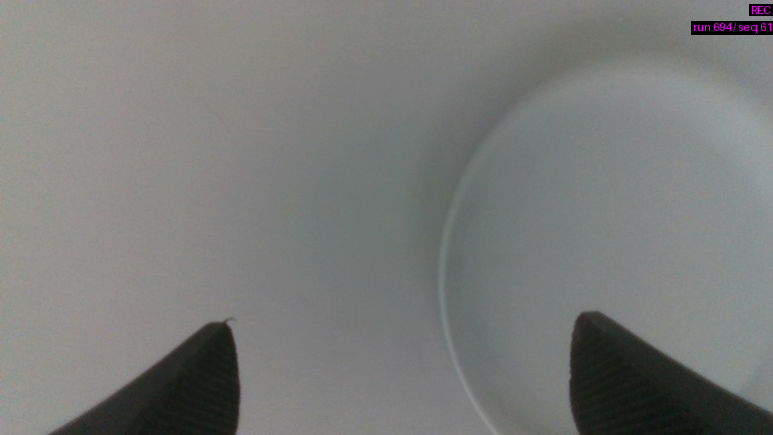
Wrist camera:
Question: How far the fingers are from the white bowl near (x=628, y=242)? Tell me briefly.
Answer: Looks like 17.7 centimeters.

